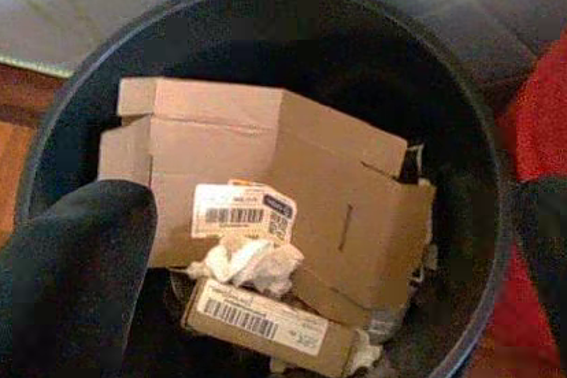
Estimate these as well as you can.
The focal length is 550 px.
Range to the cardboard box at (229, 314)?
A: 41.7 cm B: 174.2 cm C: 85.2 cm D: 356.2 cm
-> A: 41.7 cm
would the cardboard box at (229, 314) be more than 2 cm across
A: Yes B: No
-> A: Yes
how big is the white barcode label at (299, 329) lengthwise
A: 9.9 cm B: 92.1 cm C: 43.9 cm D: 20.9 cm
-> A: 9.9 cm
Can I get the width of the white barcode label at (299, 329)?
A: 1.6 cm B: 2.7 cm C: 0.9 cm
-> B: 2.7 cm
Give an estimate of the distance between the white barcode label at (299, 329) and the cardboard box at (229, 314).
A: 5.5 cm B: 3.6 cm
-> A: 5.5 cm
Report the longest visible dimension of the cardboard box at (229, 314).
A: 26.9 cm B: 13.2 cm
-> B: 13.2 cm
